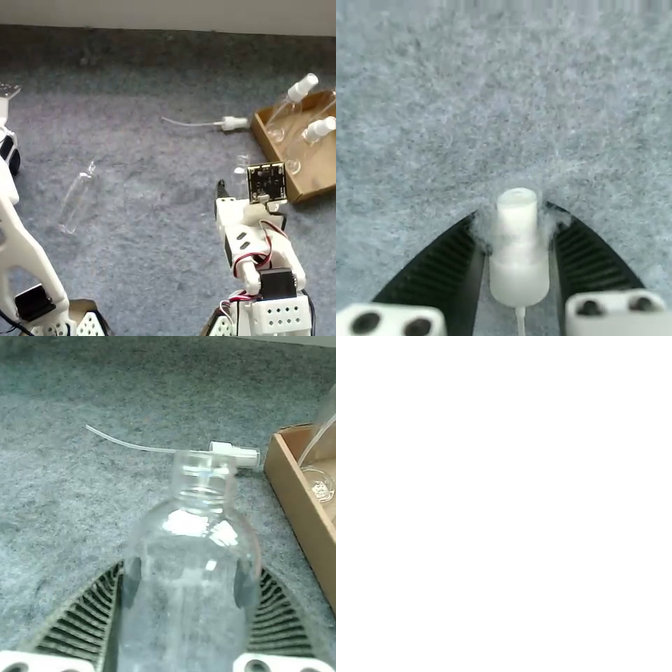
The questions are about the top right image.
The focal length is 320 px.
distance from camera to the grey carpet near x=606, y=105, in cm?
10.5 centimeters

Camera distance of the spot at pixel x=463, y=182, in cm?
12.0 centimeters

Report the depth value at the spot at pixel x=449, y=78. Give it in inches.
4.0 inches

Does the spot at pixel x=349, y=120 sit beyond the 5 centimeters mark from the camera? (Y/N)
Y

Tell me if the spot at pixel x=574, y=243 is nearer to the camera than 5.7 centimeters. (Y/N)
N

